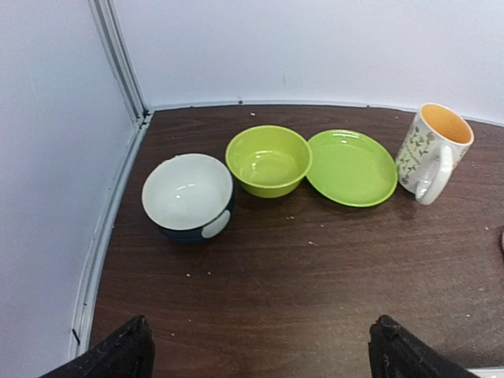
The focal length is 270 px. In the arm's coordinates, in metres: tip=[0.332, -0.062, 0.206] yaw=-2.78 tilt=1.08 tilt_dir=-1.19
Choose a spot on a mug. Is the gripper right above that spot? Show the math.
Mug: pixel (432, 150)
Going straight down, the gripper lands at: (266, 357)
Gap right in the picture ~ 0.218 m
Gap up in the picture ~ 0.211 m
Picture right, in the arm's axes = (cos(yaw), sin(yaw)) = (cos(-2.78), sin(-2.78)) = (-0.935, -0.354)
Picture up, in the arm's axes = (-sin(yaw), cos(yaw)) = (0.354, -0.935)
Move = gap right * picture right + gap up * picture up = 0.218 * (-0.935, -0.354) + 0.211 * (0.354, -0.935) = (-0.129, -0.274) m
Target = tip + move = (0.332, -0.062) + (-0.129, -0.274) = (0.203, -0.336) m
Distance to move = sqrt((-0.129)**2 + (-0.274)**2) = 0.303 m
Lined up (within 0.02 m)? 0.303 >= 0.02, so no
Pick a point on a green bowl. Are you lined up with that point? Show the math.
Green bowl: pixel (268, 161)
Going straight down, the gripper lands at: (266, 357)
Gap right in the picture ~ 0.004 m
Gap up in the picture ~ 0.264 m
Picture right, in the arm's axes = (cos(yaw), sin(yaw)) = (cos(-2.78), sin(-2.78)) = (-0.935, -0.354)
Picture up, in the arm's axes = (-sin(yaw), cos(yaw)) = (0.354, -0.935)
Move = gap right * picture right + gap up * picture up = 0.004 * (-0.935, -0.354) + 0.264 * (0.354, -0.935) = (0.090, -0.248) m
Target = tip + move = (0.332, -0.062) + (0.090, -0.248) = (0.422, -0.310) m
Distance to move = sqrt(0.090**2 + (-0.248)**2) = 0.264 m
Lined up (within 0.02 m)? 0.264 >= 0.02, so no
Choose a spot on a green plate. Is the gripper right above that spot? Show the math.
Green plate: pixel (352, 167)
Going straight down, the gripper lands at: (266, 357)
Gap right in the picture ~ 0.134 m
Gap up in the picture ~ 0.261 m
Picture right, in the arm's axes = (cos(yaw), sin(yaw)) = (cos(-2.78), sin(-2.78)) = (-0.935, -0.354)
Picture up, in the arm's axes = (-sin(yaw), cos(yaw)) = (0.354, -0.935)
Move = gap right * picture right + gap up * picture up = 0.134 * (-0.935, -0.354) + 0.261 * (0.354, -0.935) = (-0.033, -0.291) m
Target = tip + move = (0.332, -0.062) + (-0.033, -0.291) = (0.299, -0.353) m
Distance to move = sqrt((-0.033)**2 + (-0.291)**2) = 0.293 m
Lined up (within 0.02 m)? 0.293 >= 0.02, so no
